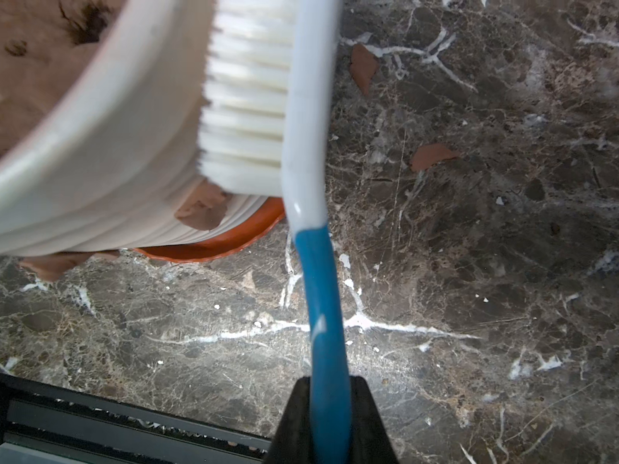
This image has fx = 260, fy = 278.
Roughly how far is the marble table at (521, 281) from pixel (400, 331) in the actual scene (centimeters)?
10.9
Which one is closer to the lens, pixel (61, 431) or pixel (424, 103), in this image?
pixel (424, 103)
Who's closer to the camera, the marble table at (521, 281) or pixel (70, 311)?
marble table at (521, 281)
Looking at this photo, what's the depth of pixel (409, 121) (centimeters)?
22.0
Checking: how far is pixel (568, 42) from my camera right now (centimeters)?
20.4
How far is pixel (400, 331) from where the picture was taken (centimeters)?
21.9
